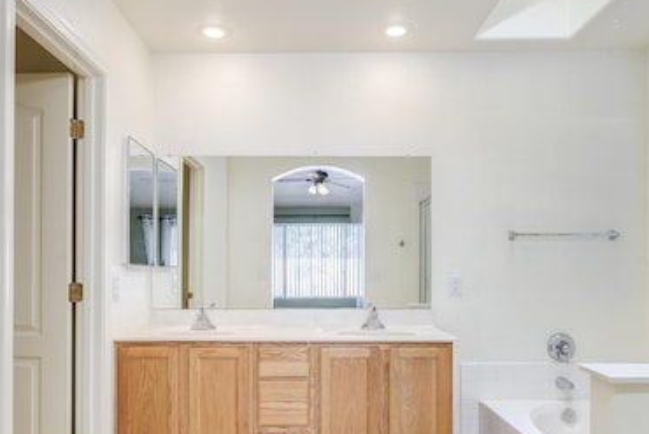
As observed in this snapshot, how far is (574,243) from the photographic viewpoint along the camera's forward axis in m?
3.40

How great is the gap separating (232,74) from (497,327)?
2.26 metres

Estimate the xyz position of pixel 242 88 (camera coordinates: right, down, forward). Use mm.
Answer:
(-507, -781, 3479)

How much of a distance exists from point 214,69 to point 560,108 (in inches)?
84.3

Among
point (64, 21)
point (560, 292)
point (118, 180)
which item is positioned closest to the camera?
point (64, 21)

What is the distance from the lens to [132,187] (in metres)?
3.00

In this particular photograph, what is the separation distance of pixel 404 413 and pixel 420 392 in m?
0.13

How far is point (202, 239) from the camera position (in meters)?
3.39

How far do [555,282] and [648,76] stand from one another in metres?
1.36

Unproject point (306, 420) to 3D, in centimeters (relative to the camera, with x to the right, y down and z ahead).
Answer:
(-10, 105, 274)

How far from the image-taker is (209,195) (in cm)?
344

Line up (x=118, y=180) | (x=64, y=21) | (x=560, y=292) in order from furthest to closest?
(x=560, y=292), (x=118, y=180), (x=64, y=21)

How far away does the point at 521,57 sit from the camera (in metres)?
3.49

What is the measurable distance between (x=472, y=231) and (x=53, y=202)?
2.35 m

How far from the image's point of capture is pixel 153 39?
10.7 feet

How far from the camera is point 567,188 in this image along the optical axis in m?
3.43

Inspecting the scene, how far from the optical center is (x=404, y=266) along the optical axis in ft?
11.2

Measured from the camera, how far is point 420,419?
2.73m

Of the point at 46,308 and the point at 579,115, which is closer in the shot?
the point at 46,308

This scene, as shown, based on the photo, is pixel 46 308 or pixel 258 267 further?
pixel 258 267

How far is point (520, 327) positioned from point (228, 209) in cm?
195

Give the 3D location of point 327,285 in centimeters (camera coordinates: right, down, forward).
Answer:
(1, 43, 338)
